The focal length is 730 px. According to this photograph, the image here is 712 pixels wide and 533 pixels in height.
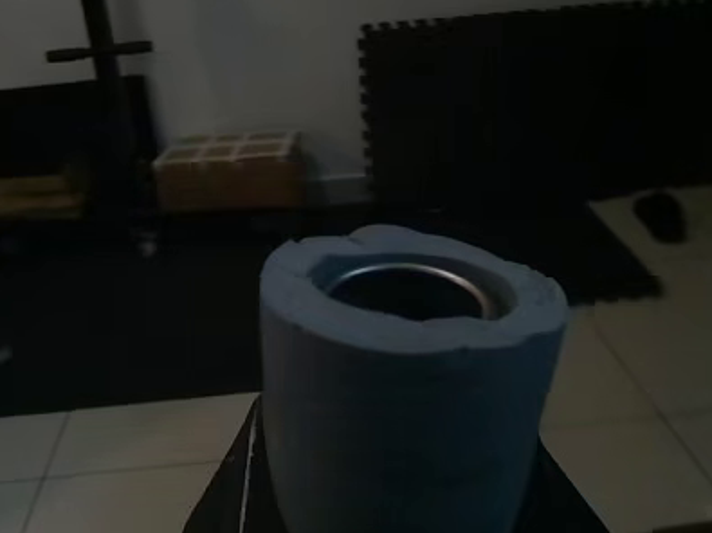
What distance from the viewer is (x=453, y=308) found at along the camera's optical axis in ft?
0.256

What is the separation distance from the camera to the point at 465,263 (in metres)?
0.078

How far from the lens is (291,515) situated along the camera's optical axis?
6.7cm

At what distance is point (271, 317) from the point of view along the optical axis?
6.3cm

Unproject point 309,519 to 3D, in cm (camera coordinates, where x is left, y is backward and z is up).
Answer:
(0.4, -6.6, -2.3)

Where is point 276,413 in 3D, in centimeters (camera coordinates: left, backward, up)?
(0.7, -6.6, -1.3)

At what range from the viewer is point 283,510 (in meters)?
0.068

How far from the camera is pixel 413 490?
0.062 m

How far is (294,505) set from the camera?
0.067 metres

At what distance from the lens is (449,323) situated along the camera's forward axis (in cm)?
6.1
